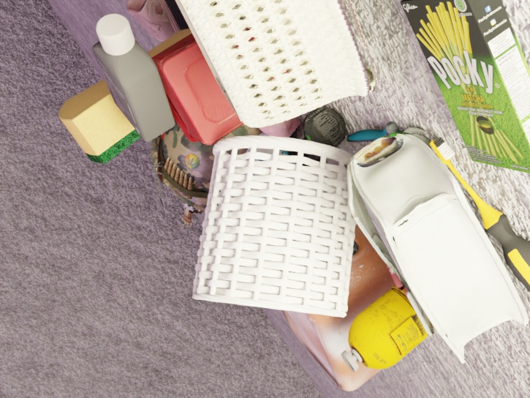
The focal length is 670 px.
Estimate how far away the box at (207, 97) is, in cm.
84.6
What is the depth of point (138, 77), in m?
0.777
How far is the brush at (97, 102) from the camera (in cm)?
102.1
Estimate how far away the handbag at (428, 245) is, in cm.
65.3
